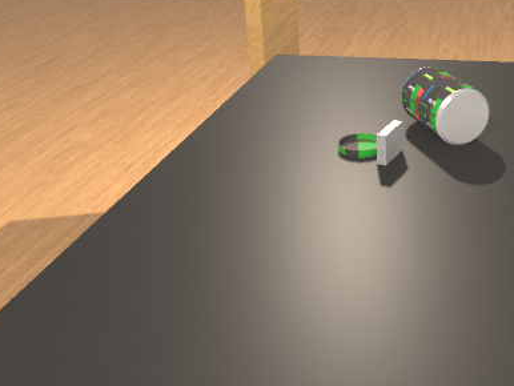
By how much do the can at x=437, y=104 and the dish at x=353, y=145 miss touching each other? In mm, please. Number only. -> 58
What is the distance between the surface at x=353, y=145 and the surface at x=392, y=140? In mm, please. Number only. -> 67
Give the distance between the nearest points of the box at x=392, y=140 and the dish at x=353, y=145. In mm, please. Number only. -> 9
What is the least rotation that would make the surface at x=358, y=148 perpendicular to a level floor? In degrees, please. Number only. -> 86
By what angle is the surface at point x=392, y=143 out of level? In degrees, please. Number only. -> 90
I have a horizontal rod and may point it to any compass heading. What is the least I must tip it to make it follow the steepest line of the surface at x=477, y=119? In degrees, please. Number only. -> 90
